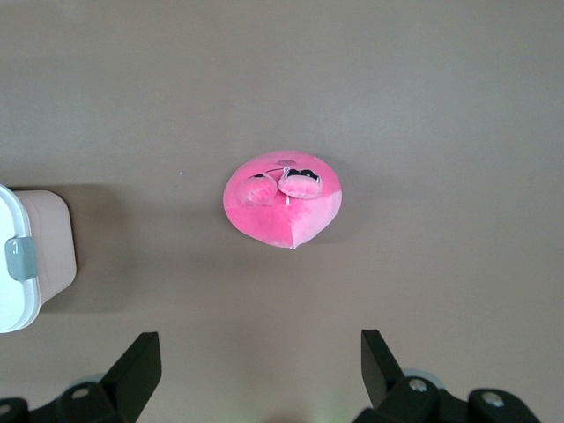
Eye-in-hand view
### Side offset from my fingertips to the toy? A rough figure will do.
right by 14 mm

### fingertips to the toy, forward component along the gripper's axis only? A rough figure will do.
312 mm

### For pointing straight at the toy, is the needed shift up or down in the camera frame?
up

